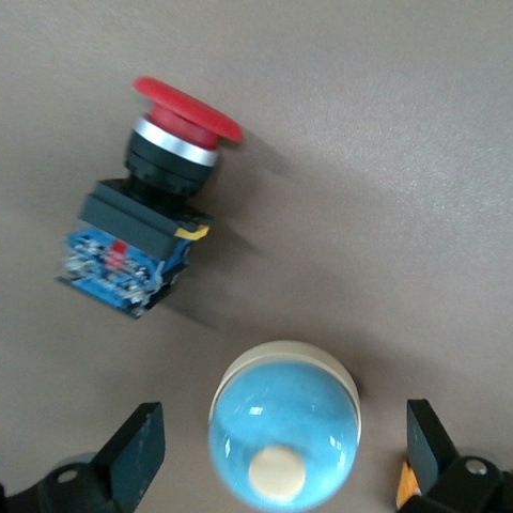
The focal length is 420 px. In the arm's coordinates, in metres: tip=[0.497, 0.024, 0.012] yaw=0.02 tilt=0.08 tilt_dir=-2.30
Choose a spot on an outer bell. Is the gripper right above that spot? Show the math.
Outer bell: pixel (285, 429)
Where the gripper would land: (285, 408)
Gap right in the image ≈ 0.003 m
Gap up in the image ≈ 0.003 m
Image right, in the arm's axes = (cos(yaw), sin(yaw)) = (cos(0.02), sin(0.02)) = (1.000, 0.020)
Image up, in the arm's axes = (-sin(yaw), cos(yaw)) = (-0.020, 1.000)
Move = gap right × image right + gap up × image up = 0.003 × (1.000, 0.020) + 0.003 × (-0.020, 1.000) = (0.003, 0.003) m
New position = tip + move = (0.497, 0.024) + (0.003, 0.003) = (0.500, 0.027) m
Length of the move = √(0.003² + 0.003²) = 0.004 m
Lined up (within 0.02 m)? 0.004 < 0.02, so yes
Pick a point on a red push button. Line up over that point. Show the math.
Red push button: pixel (156, 214)
Where the gripper would land: (285, 408)
Gap right in the image ≈ -0.039 m
Gap up in the image ≈ 0.079 m
Image right, in the arm's axes = (cos(yaw), sin(yaw)) = (cos(0.02), sin(0.02)) = (1.000, 0.020)
Image up, in the arm's axes = (-sin(yaw), cos(yaw)) = (-0.020, 1.000)
Move = gap right × image right + gap up × image up = -0.039 × (1.000, 0.020) + 0.079 × (-0.020, 1.000) = (-0.041, 0.078) m
New position = tip + move = (0.497, 0.024) + (-0.041, 0.078) = (0.456, 0.102) m
Length of the move = √((-0.041)² + 0.078²) = 0.088 m
Lined up already (within 0.02 m)? 0.088 ≥ 0.02, so no
